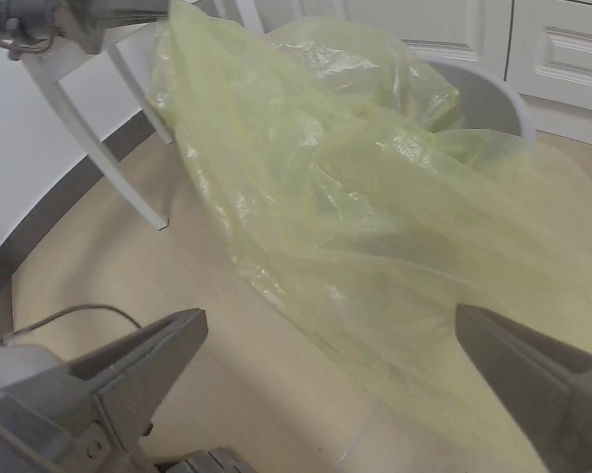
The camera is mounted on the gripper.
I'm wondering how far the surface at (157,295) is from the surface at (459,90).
around 54.5cm

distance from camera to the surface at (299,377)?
around 33.2cm

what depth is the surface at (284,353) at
around 35.4cm

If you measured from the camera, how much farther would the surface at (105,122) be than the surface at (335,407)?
around 47.5cm

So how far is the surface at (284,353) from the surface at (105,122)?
around 91.8cm

